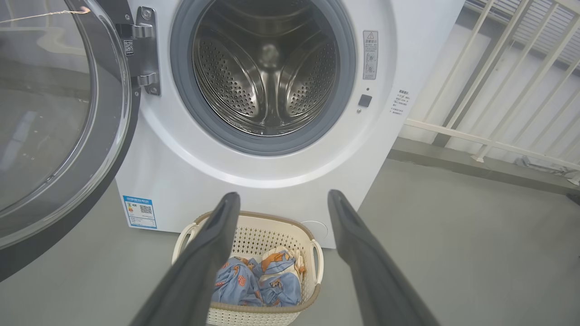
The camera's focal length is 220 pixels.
**Question:** The surface at (423, 73) and the basket at pixel (253, 218): which is further from the camera?
**Answer:** the basket at pixel (253, 218)

**Question:** Which object lies further away from the lens, the surface at (327, 284) or the surface at (485, 199)?
**Answer:** the surface at (485, 199)

**Question:** Guess how far the surface at (363, 185) is from the lens. Answer in cm.
**Answer:** 52.2 cm

